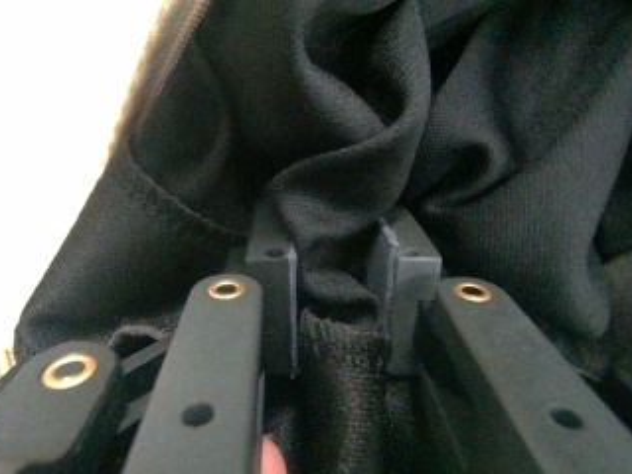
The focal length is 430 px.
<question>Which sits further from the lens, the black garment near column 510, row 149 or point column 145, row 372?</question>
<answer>I'd go with the black garment near column 510, row 149.</answer>
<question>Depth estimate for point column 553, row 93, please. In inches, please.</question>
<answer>It's roughly 4.0 in from the lens.</answer>
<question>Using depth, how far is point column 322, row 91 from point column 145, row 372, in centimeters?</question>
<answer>6.3 cm</answer>
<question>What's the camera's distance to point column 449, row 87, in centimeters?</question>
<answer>10.4 cm, roughly.</answer>
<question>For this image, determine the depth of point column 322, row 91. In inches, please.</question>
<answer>The camera is 3.5 in from point column 322, row 91.</answer>
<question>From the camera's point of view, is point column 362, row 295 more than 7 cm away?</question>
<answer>Yep.</answer>
